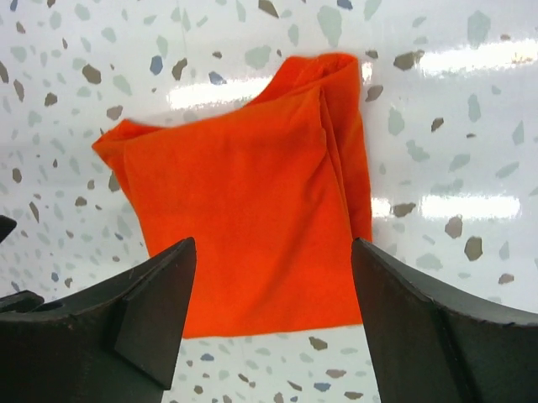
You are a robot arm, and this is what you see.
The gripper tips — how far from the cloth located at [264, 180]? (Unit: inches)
3.5 inches from the fingertips.
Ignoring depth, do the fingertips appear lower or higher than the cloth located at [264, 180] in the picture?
In the picture, the fingertips appear lower than the cloth located at [264, 180].
